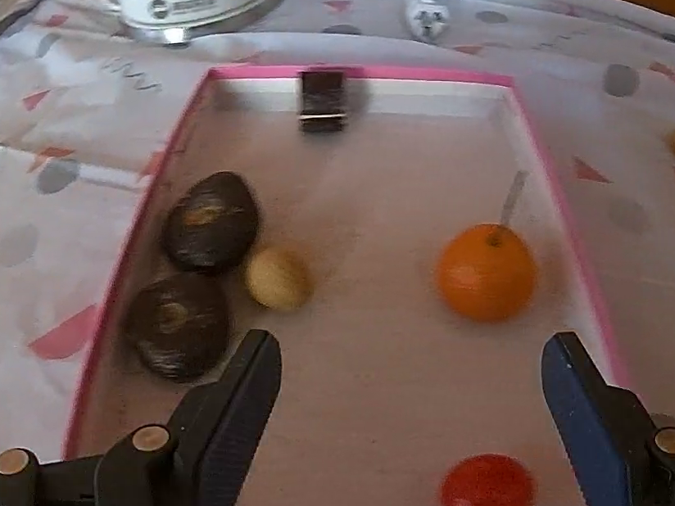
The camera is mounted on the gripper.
### If only the right half of the picture were blacked out, would the orange at pixel x=484, y=271 be mostly blacked out too?
yes

### If I nudge the small round yellow-brown fruit at pixel x=279, y=282 closer to the orange at pixel x=484, y=271, which way does it travel in the photo, right or left?
right

